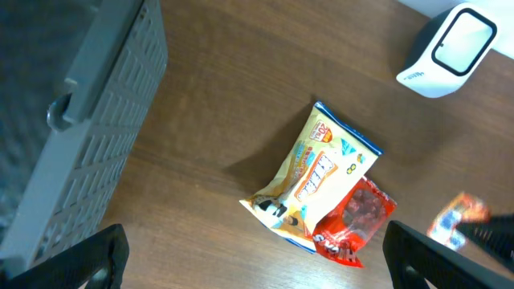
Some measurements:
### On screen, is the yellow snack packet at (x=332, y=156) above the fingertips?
yes

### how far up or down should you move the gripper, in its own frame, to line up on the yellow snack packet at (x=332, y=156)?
0.126 m down

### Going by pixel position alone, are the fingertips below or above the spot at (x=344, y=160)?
below

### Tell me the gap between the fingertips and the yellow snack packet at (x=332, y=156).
approximately 0.342 m

